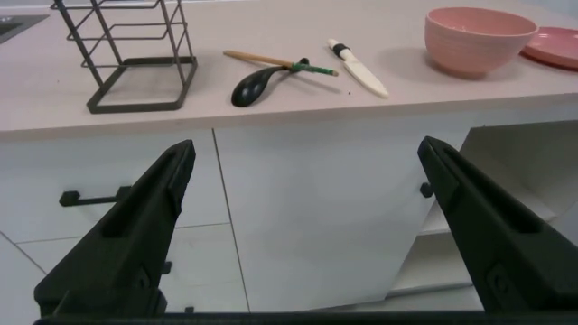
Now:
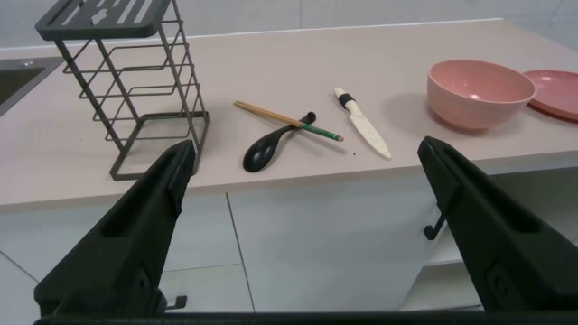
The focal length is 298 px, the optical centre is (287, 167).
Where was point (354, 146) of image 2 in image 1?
[349, 87]
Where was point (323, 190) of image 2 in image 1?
[317, 132]
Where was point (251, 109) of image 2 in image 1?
[241, 56]
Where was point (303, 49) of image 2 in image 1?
[297, 12]
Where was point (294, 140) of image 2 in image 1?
[286, 82]
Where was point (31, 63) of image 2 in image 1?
[8, 19]
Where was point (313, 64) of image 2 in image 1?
[307, 24]
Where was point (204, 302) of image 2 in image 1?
[190, 272]
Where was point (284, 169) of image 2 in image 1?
[274, 104]
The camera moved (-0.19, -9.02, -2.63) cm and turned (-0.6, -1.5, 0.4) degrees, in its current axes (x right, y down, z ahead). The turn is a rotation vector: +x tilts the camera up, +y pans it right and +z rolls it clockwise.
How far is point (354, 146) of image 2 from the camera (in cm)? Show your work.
Match in image 1: (349, 87)
Lens distortion: small
With the camera's turn undone = (349, 87) rotated by (0.6, 1.5, -0.4) degrees = (357, 83)
Shift in y = 83 - 146 = -63 px
Pixels from centre = 83 - 167 = -84 px
Depth = (focal length * move down - pixels from centre * move ahead) / shift = (298 * (-9.02) - (-84) * (-2.63)) / (-63) = (-2687.96 - 220.92) / (-63) = -2908.88 / (-63) = 46.2 cm
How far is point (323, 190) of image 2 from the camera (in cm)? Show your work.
Match in image 1: (317, 132)
Lens distortion: small
With the camera's turn undone = (317, 132) rotated by (0.6, 1.5, -0.4) degrees = (325, 128)
Shift in y = 128 - 190 = -62 px
Pixels from centre = 128 - 167 = -39 px
Depth = (focal length * move down - pixels from centre * move ahead) / shift = (298 * (-9.02) - (-39) * (-2.63)) / (-62) = (-2687.96 - 102.57) / (-62) = -2790.53 / (-62) = 45.0 cm
